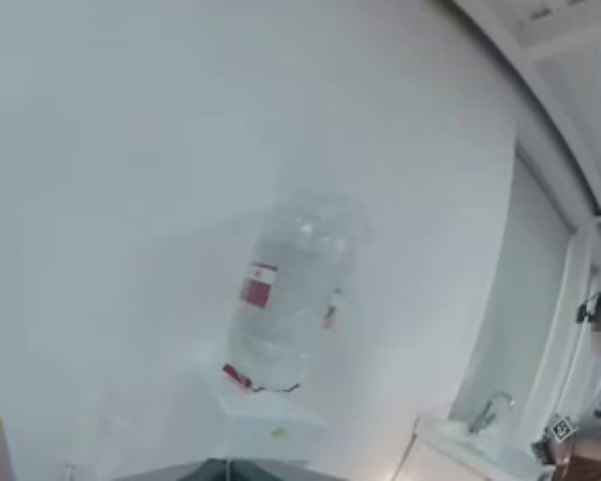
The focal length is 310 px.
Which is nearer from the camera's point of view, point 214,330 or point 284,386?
point 284,386

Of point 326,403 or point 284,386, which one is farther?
point 326,403

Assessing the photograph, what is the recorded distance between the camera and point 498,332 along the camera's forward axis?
6.218 feet

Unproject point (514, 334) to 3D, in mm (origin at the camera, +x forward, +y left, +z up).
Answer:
(2052, -1556, -592)

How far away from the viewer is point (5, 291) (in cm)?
58.5

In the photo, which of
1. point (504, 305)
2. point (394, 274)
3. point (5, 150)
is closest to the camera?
point (5, 150)

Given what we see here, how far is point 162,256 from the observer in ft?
2.633

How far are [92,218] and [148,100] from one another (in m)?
0.374

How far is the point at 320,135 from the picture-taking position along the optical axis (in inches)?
42.17

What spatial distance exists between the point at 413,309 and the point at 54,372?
129.4cm

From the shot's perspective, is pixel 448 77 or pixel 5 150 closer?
pixel 5 150

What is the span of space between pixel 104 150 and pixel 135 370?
627 millimetres

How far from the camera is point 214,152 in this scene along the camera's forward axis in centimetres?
89.5

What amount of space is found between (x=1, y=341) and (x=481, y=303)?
1.987 meters

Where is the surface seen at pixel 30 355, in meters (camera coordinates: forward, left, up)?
(0.599, 0.720, -0.285)

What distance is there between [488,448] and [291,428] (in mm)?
1403

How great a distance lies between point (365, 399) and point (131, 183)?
43.82 inches

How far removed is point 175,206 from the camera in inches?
32.63

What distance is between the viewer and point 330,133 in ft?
3.582

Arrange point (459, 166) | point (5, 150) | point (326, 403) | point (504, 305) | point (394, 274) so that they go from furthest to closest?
point (504, 305), point (459, 166), point (394, 274), point (326, 403), point (5, 150)

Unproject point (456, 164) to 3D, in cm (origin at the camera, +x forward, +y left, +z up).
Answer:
(144.3, -71.5, 35.7)

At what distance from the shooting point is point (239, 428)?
0.568 m

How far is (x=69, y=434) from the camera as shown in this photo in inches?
24.47
